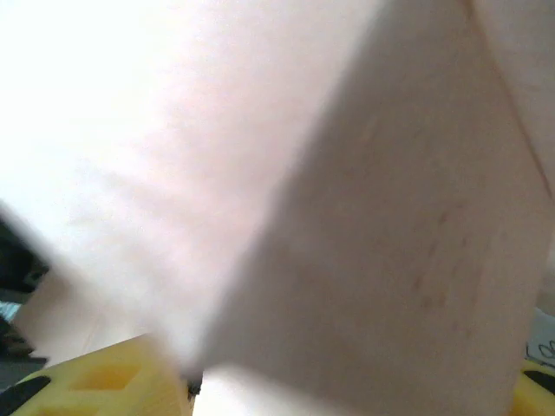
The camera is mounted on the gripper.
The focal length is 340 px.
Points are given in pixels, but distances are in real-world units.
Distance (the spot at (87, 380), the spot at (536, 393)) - 8.0 cm
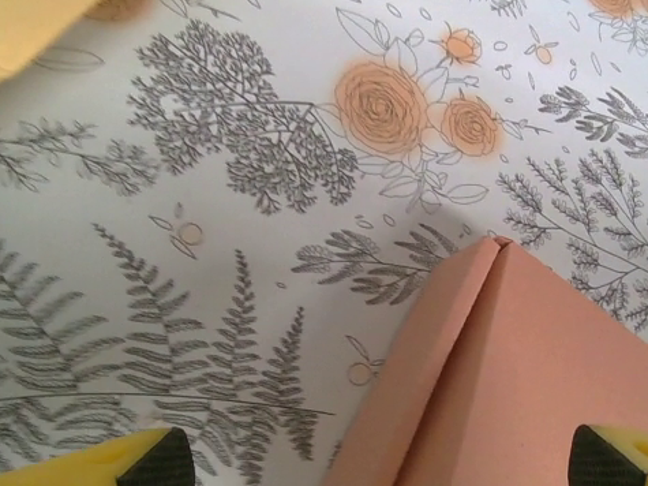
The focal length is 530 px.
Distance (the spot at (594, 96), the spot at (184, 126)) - 19.8 cm
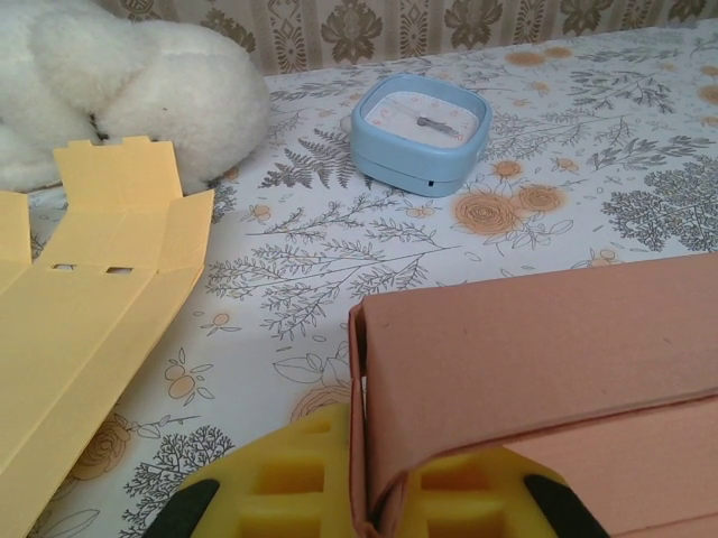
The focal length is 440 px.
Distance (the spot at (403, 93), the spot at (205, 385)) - 25.4 cm
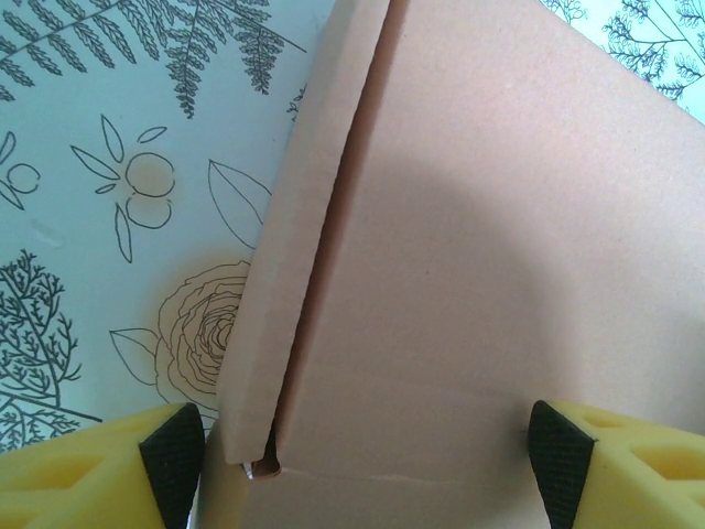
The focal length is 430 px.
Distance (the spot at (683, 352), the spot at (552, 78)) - 8.7 cm
